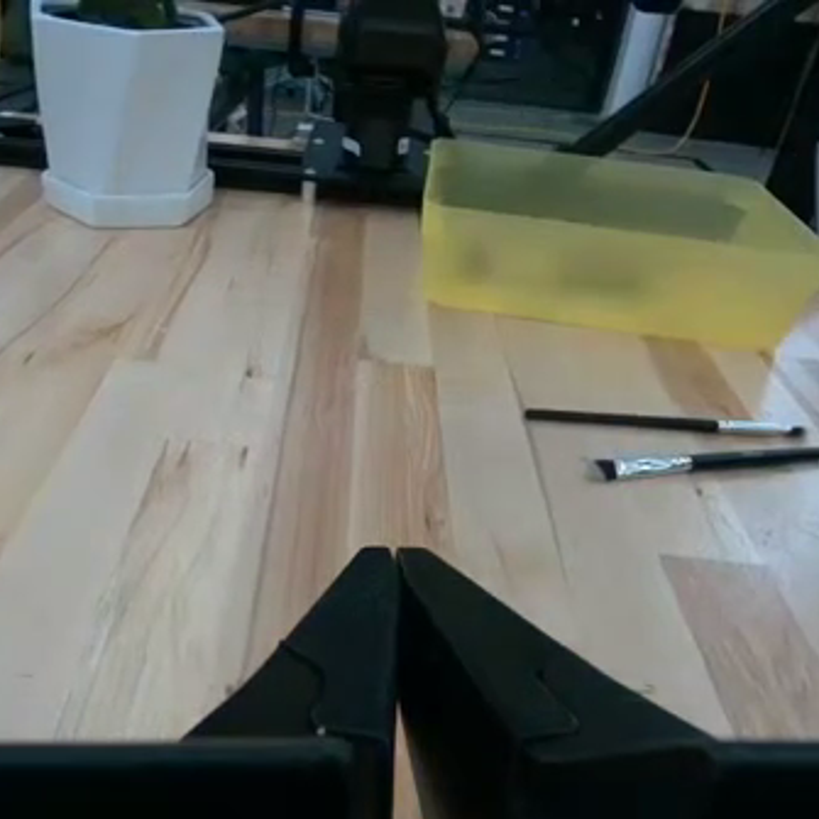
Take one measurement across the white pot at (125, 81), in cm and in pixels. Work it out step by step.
Real size ≈ 11.7 cm
Opposite edges: (42, 111), (206, 122)
Apparent size = sqrt((206 - 42)^2 + (122 - 111)^2) = 164 px
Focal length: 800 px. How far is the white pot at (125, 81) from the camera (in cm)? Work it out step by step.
Distance = focal length * real size / apparent size = 800 * 11.7 / 164 = 57.1 cm
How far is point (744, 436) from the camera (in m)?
0.424
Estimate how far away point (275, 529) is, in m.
0.328
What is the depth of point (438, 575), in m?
0.095
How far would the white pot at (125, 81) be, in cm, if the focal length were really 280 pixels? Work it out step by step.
Distance = focal length * real size / apparent size = 280 * 11.7 / 164 = 20.0 cm
